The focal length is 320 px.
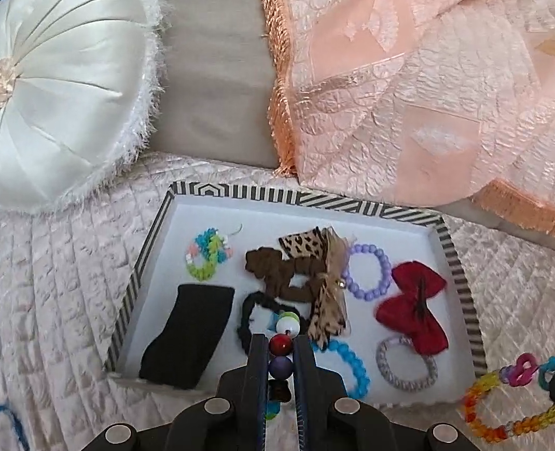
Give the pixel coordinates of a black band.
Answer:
(189, 335)

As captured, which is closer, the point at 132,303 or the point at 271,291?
the point at 132,303

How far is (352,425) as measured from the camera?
64 millimetres

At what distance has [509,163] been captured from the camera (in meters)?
0.340

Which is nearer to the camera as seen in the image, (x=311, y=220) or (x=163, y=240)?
(x=163, y=240)

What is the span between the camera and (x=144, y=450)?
58 mm

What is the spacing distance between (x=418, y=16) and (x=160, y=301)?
1.426 ft

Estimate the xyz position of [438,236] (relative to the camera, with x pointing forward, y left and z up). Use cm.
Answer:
(36.0, -19.8, -0.9)

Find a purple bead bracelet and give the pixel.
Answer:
(365, 273)

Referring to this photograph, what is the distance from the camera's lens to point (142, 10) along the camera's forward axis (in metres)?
0.314

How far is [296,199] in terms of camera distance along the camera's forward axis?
36.5 centimetres

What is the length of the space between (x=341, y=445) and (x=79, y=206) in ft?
1.383

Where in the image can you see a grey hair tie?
(407,364)

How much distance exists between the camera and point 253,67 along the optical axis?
39.7 cm

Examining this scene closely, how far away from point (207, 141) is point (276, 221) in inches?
7.87

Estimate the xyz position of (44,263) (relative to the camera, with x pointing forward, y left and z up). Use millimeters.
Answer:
(300, 271, -34)

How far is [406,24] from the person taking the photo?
0.309 m

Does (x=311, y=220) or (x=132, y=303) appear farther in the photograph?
(x=311, y=220)

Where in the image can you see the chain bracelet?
(490,413)

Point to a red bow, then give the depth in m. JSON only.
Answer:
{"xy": [412, 309], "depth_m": 0.287}

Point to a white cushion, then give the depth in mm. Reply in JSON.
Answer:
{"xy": [59, 96], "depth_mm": 285}

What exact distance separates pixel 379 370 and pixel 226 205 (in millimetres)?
245

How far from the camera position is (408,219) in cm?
37.1
